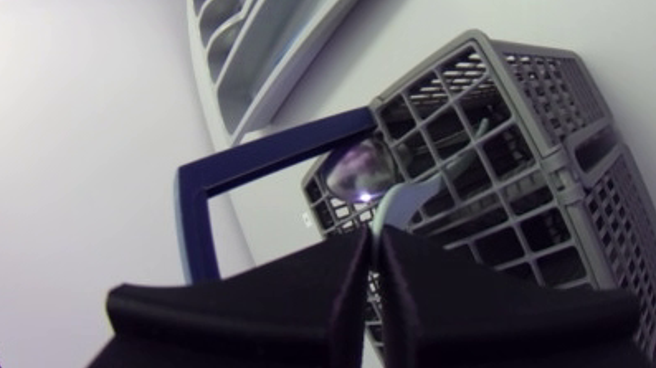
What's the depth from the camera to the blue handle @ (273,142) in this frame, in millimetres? approx. 138 millimetres
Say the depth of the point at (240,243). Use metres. approx. 0.717 metres
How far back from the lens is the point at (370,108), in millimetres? approx. 153 millimetres
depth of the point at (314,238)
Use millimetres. approx. 481 millimetres
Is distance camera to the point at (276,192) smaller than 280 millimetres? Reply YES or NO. NO
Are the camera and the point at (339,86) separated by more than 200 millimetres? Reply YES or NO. YES
